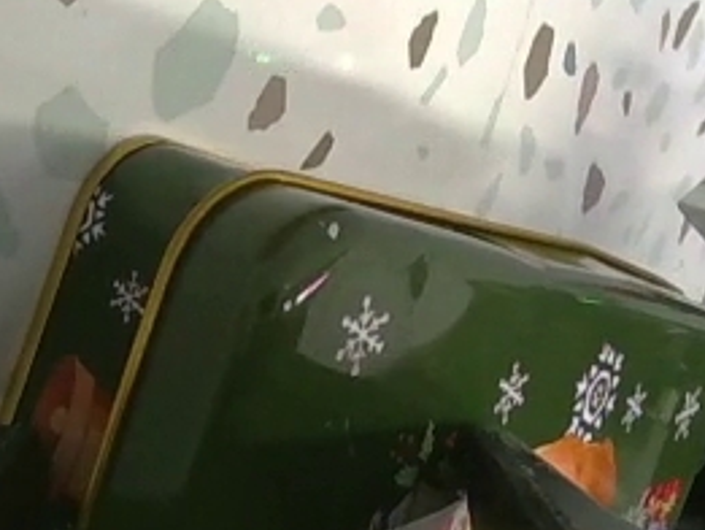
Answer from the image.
Along the camera's depth axis, how much farther is point column 517, row 87 than point column 279, row 223? Roughly is fine. Reply in plain English. By about 13 cm.
What's the camera's distance to point column 33, row 320? Roughly is fine. Reply in plain English. Roughly 15 cm from the viewpoint.
Tell me how far into the scene point column 25, row 63 sits, measured from the camera. Roughly is fine. Reply in plain English. Somewhere near 14 cm.
Tell which is farther away: point column 525, row 344 or point column 568, row 55. Reply in plain English. Point column 568, row 55.
How far from point column 525, row 344 is point column 25, row 63? Roughly is fine. Reply in plain English. roughly 9 cm
